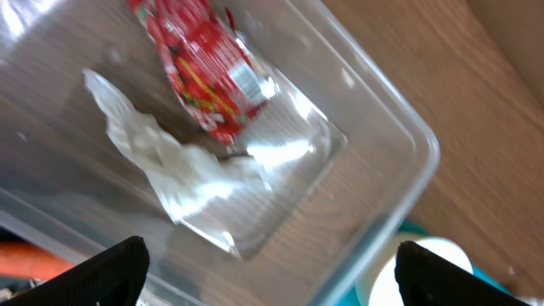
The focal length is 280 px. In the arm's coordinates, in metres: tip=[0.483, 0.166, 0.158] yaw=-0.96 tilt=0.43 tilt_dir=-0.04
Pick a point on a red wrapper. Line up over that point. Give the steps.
Red wrapper: pixel (212, 76)
Going straight down, the gripper lands at: (227, 174)
Error right in the picture ≈ -0.013 m
Error up in the picture ≈ 0.076 m
Picture right, in the arm's axes = (cos(yaw), sin(yaw)) = (cos(-0.96), sin(-0.96)) = (0.574, -0.819)
Picture up, in the arm's axes = (-sin(yaw), cos(yaw)) = (0.819, 0.574)
Move = error right * picture right + error up * picture up = -0.013 * (0.574, -0.819) + 0.076 * (0.819, 0.574) = (0.055, 0.054) m
New position = tip + move = (0.483, 0.166) + (0.055, 0.054) = (0.538, 0.220) m
Distance to move = sqrt(0.055^2 + 0.054^2) = 0.077 m
Lined up to begin with (within 0.02 m)? 0.077 >= 0.02, so no
